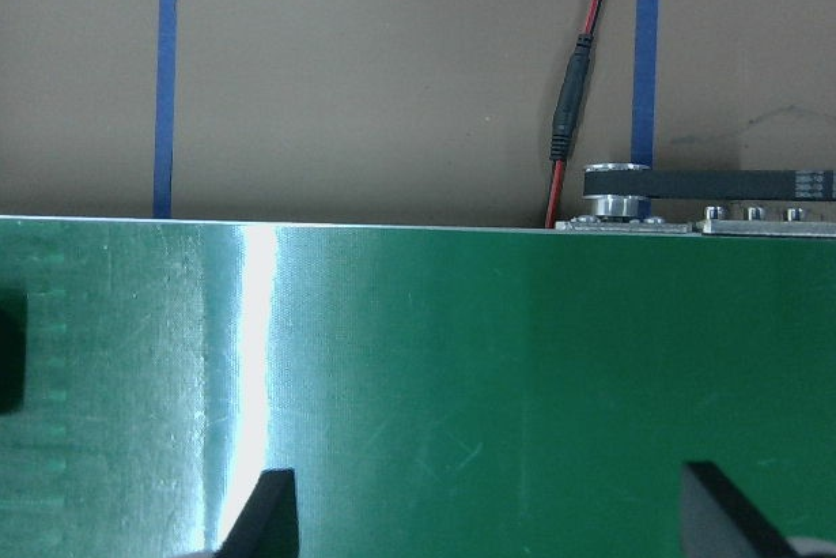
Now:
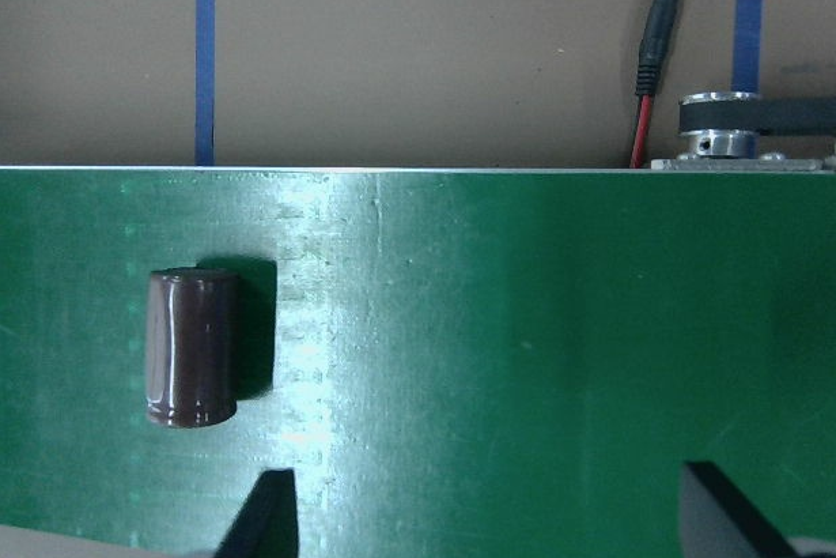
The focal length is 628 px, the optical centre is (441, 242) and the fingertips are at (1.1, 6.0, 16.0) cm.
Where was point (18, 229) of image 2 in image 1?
out of view
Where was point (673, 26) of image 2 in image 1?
[581, 101]
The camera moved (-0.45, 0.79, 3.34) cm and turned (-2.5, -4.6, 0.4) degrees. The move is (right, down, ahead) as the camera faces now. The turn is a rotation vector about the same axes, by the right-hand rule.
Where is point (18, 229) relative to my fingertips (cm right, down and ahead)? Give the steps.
Match in image 1: out of view, so can't triangulate
Estimated depth ≈ 25.4 cm
Right of the camera = (x − centre x) × depth / focal length = (18 − 441) × 25.4 / 628 = -17.1 cm
Down from the camera = (y − centre y) × depth / focal length = (229 − 242) × 25.4 / 628 = -0.5 cm
Offset = (right, down, depth) − fingertips = (-17.1, -0.5, 25.4) − (1.1, 6.0, 16.0) = (-18.2, -6.5, 9.4) cm
Between the fingers? no
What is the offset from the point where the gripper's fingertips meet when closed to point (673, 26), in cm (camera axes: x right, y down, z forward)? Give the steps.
Match in image 1: (581, 101)
Lens distortion: small
Corrected for the turn = (581, 101) rotated by (2.5, 4.6, -0.4) degrees = (636, 67)
Shift in y = 67 − 26 = 41 px
Pixels from centre = 67 − 242 = -175 px
Depth = (focal length × move down − pixels from centre × move ahead) / shift = (628 × 0.79 − (-175) × 3.34) / 41 = (496.12 − (-584.5)) / 41 = 1080.62 / 41 = 26.4 cm
Right of the camera = (x − centre x) × depth / focal length = (673 − 441) × 26.4 / 628 = 9.8 cm
Down from the camera = (y − centre y) × depth / focal length = (26 − 242) × 26.4 / 628 = -9.1 cm
Offset = (right, down, depth) − fingertips = (9.8, -9.1, 26.4) − (1.1, 6.0, 16.0) = (8.7, -15.1, 10.4) cm
Between the fingers? no
